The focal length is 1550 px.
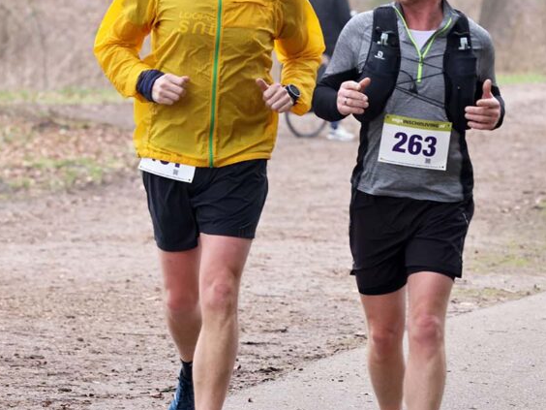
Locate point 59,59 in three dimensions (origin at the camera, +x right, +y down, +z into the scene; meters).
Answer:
(-4.02, -2.73, 29.03)

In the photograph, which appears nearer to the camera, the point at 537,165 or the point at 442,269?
the point at 442,269

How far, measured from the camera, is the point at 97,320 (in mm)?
9052

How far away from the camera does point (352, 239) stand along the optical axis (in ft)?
18.1

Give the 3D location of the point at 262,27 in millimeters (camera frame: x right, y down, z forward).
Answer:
(-38, -656, 5720)

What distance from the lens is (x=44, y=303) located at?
31.5ft

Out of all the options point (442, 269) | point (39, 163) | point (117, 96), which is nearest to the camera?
point (442, 269)

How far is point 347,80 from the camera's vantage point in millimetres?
5503

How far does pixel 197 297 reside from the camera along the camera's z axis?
5.95 m

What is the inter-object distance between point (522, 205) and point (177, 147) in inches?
391

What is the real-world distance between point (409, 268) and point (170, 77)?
1.10 meters

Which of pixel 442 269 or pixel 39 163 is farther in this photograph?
pixel 39 163

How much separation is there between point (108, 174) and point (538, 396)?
1077cm

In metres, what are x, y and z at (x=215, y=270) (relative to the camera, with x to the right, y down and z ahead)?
(-0.21, 0.24, 5.55)

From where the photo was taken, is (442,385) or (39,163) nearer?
(442,385)

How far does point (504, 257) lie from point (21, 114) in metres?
10.8

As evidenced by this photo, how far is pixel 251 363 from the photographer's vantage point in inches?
308

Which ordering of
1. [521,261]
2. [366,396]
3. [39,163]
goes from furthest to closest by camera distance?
1. [39,163]
2. [521,261]
3. [366,396]

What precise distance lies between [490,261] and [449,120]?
21.3 ft

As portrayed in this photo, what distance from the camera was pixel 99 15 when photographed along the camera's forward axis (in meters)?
29.2

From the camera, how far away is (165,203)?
5.72 metres

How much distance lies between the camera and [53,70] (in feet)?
94.6

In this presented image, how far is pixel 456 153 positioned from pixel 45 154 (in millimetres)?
13114
